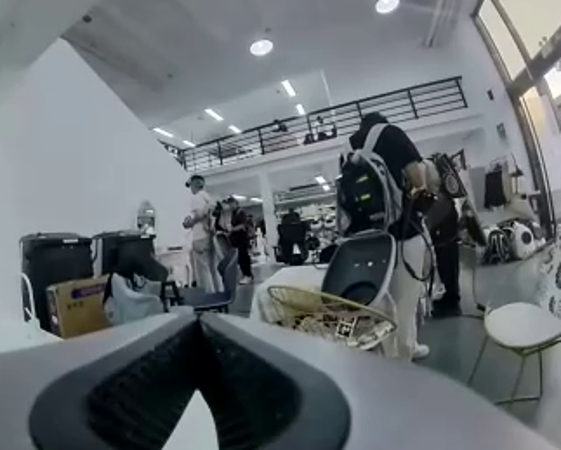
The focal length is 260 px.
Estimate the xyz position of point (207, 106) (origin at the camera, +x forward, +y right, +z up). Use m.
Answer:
(7.233, -2.105, 3.615)

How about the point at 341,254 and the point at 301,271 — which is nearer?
the point at 341,254

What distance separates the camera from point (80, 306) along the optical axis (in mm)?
1527

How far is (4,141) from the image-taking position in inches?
42.03

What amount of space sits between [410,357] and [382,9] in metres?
5.913

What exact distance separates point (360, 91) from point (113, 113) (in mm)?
5934

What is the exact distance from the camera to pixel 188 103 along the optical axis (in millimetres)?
7183

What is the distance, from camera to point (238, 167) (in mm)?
6782

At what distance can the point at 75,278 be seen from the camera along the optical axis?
5.565 ft

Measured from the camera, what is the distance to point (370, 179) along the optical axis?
4.255 feet

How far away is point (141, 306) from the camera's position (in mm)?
1374

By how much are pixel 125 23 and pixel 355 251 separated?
20.950 feet

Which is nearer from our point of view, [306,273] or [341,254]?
[341,254]

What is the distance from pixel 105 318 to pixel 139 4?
584.9cm

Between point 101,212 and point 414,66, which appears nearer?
point 101,212

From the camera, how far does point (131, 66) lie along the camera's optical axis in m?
5.440

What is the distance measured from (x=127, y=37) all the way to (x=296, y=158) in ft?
16.852

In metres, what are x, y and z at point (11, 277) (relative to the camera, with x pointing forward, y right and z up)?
(1.106, -1.658, -0.420)

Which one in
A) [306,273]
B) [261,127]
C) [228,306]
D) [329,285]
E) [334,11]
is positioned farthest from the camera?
[261,127]

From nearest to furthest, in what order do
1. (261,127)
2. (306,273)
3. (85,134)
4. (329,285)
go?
(329,285) → (306,273) → (85,134) → (261,127)

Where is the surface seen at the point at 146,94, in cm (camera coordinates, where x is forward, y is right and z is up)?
(669.1, -399.7, 405.0)

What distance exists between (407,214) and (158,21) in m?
6.285

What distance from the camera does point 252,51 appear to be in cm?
505.2
